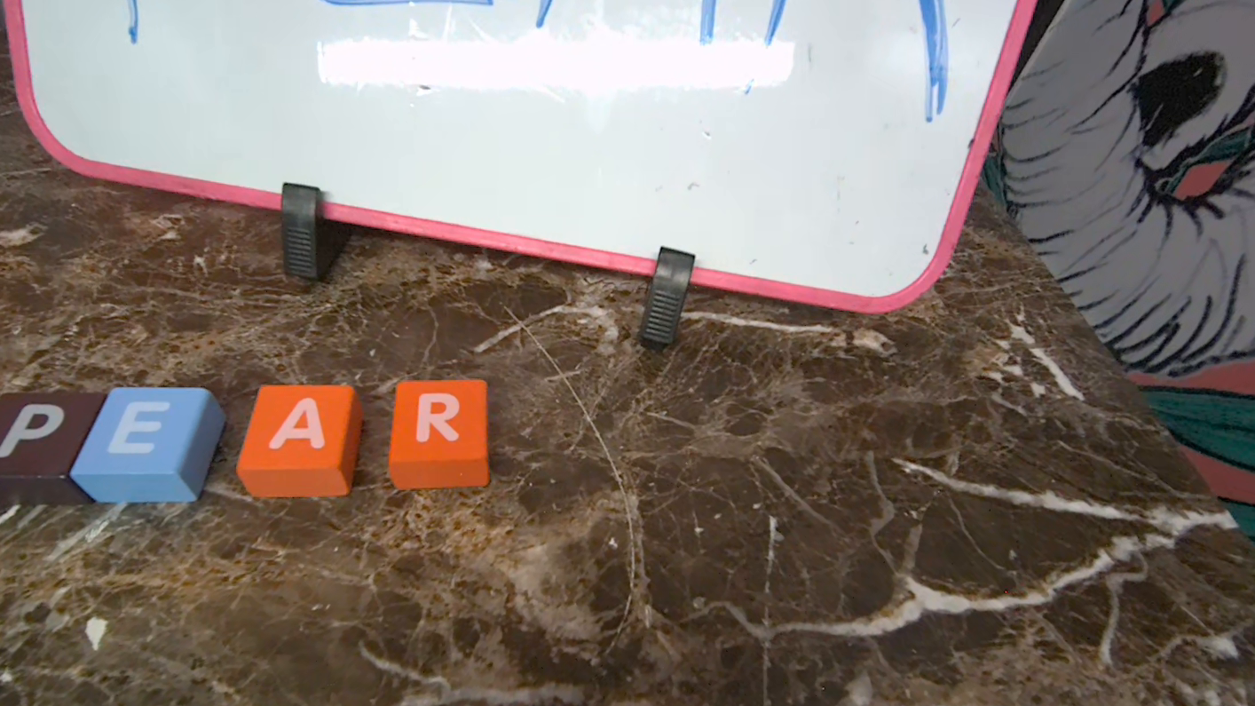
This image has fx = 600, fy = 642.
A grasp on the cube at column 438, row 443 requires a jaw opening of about 0.03 metres.
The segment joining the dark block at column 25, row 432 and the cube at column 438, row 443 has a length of 0.12 metres.
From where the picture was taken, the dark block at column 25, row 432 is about 0.17 metres away.
